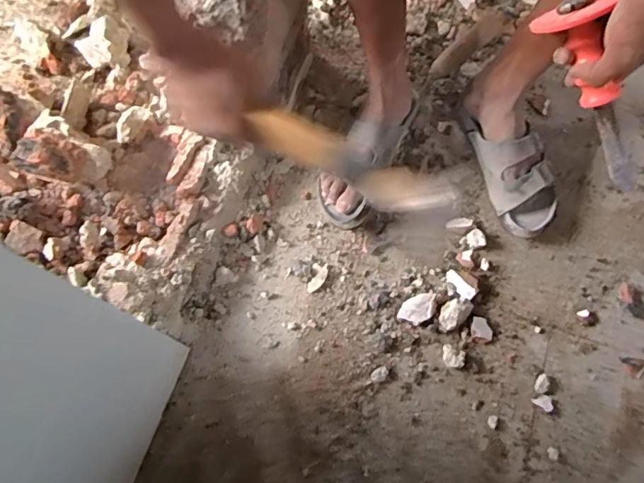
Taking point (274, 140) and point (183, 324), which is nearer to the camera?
point (274, 140)

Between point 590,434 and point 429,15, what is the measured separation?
728 mm

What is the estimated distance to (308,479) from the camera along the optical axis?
0.665 metres

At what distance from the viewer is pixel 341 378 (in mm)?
709

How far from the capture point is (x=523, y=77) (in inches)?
27.57

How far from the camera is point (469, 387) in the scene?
712 millimetres

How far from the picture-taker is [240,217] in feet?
2.488

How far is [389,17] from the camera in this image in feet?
1.942

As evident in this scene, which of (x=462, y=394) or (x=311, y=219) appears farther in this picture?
(x=311, y=219)

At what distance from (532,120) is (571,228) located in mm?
199

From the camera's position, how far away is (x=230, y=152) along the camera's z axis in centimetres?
75.5

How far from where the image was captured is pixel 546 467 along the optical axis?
2.213ft

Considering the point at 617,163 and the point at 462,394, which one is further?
the point at 462,394

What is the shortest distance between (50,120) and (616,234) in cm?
87.5

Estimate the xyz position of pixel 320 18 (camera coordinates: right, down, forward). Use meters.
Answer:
(-0.003, -0.400, 0.896)

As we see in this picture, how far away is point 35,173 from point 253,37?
36.1 centimetres

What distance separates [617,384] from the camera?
0.705 m

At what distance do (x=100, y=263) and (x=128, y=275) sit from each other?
0.060m

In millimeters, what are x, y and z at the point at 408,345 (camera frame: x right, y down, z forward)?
(126, 152, 725)

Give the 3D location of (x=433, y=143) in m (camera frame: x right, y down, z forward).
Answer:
(0.186, -0.164, 0.833)

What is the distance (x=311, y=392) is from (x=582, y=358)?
0.395 meters
